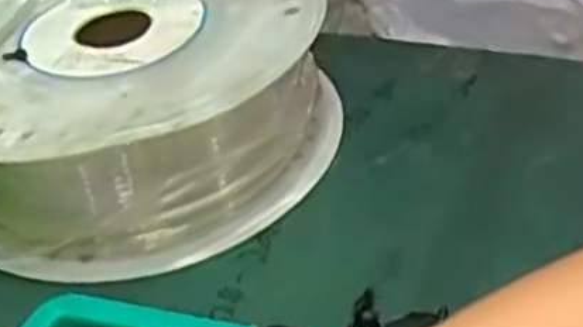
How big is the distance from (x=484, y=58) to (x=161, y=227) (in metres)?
0.295

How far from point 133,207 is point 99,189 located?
2.6 cm

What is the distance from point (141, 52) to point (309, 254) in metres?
0.181

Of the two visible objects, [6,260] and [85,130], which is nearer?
[85,130]

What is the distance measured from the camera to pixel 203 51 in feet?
2.163

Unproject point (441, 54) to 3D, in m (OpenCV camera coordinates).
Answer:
(0.124, -0.091, 0.784)

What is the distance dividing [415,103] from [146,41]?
212 millimetres

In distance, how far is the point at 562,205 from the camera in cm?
64.7

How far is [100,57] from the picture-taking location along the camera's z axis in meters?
0.673

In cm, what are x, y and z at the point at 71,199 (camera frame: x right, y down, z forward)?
(-14.6, 2.3, 65.6)

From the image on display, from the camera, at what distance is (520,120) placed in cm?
69.7

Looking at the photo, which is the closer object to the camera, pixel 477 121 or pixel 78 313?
pixel 78 313

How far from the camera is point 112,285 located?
2.090 ft

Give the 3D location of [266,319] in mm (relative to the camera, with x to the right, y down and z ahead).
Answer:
(-16, 98, 618)

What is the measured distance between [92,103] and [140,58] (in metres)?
0.055

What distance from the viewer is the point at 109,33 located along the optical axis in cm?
70.3

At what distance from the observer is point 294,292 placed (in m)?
0.630

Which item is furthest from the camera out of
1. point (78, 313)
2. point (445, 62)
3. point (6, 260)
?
point (445, 62)

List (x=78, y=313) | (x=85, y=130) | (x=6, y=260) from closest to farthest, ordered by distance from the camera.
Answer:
1. (x=78, y=313)
2. (x=85, y=130)
3. (x=6, y=260)

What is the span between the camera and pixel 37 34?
0.699 metres

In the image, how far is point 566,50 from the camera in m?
1.600

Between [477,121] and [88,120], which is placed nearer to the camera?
[88,120]
